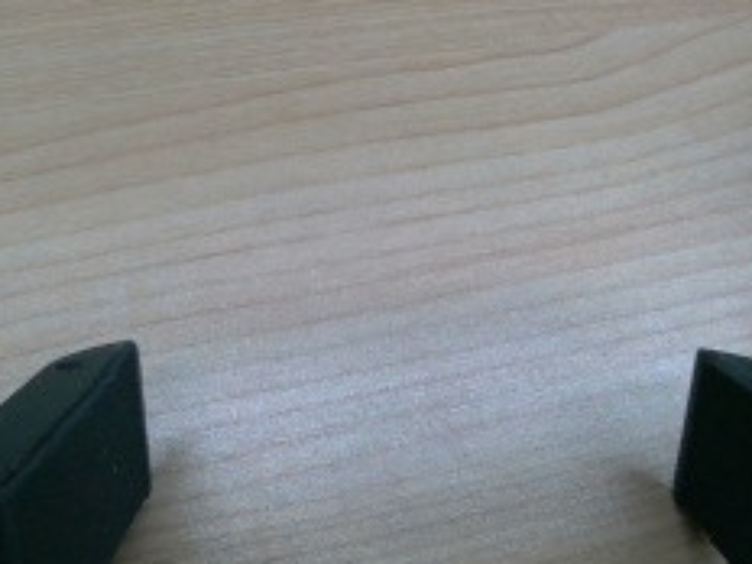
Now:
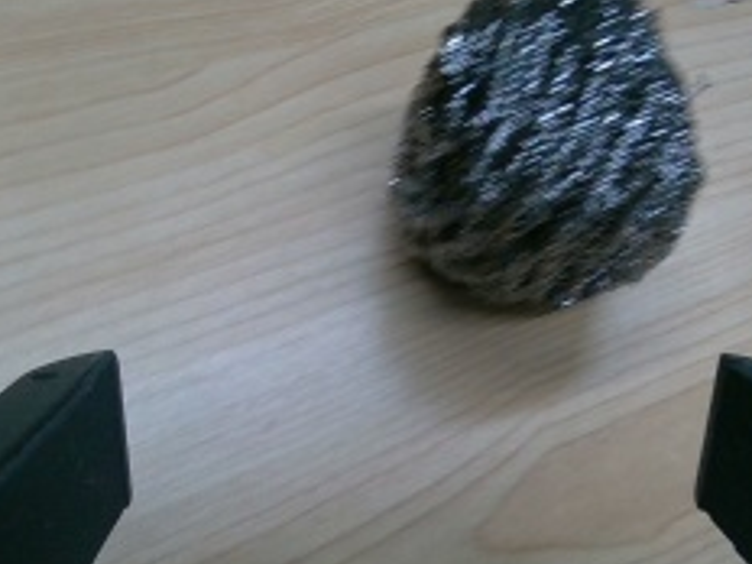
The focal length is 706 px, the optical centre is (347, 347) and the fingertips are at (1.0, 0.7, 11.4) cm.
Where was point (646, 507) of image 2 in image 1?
out of view
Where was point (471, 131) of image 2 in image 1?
out of view
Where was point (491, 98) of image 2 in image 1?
out of view
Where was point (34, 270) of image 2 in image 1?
[434, 234]
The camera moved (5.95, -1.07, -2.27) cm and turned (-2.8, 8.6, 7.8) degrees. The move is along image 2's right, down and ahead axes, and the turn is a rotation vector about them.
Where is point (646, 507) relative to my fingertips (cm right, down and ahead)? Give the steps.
In image 1: out of view, so can't triangulate
Estimated depth ≈ 13.6 cm
Right of the camera = (x - centre x) · depth / focal length = (646 - 347) · 13.6 / 706 = 5.8 cm
Down from the camera = (y - centre y) · depth / focal length = (507 - 347) · 13.6 / 706 = 3.1 cm
Offset = (right, down, depth) - fingertips = (5.8, 3.1, 13.6) - (1.0, 0.7, 11.4) = (4.8, 2.4, 2.2) cm
Between the fingers? no
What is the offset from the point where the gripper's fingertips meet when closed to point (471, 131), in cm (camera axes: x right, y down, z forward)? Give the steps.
In image 1: out of view, so can't triangulate
Estimated depth ≈ 11.9 cm
Right of the camera = (x - centre x) · depth / focal length = (471 - 347) · 11.9 / 706 = 2.1 cm
Down from the camera = (y - centre y) · depth / focal length = (131 - 347) · 11.9 / 706 = -3.6 cm
Offset = (right, down, depth) - fingertips = (2.1, -3.6, 11.9) - (1.0, 0.7, 11.4) = (1.1, -4.3, 0.5) cm
Between the fingers? no
